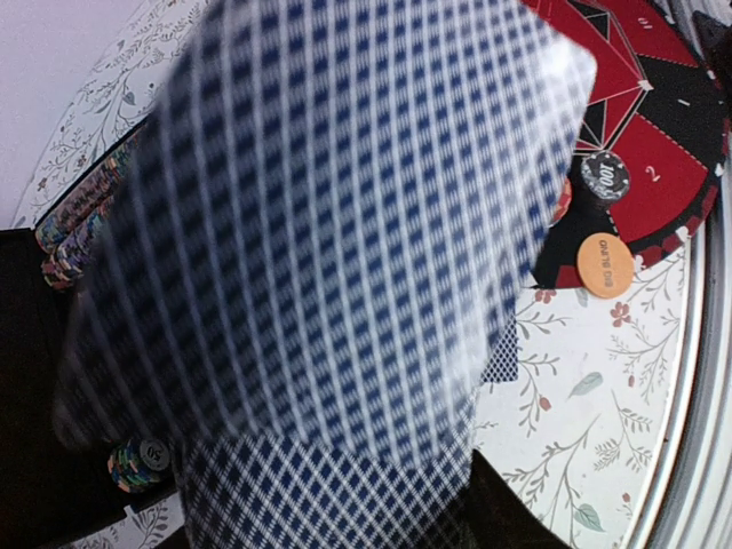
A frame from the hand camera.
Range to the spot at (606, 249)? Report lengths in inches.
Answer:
10 inches
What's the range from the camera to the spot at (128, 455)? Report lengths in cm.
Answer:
22 centimetres
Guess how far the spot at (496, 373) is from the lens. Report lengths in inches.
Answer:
10 inches
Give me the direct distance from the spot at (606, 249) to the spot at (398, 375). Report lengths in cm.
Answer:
25 centimetres
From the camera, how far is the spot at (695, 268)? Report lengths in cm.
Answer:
24 centimetres
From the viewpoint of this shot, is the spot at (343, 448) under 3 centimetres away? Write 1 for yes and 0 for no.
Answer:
0
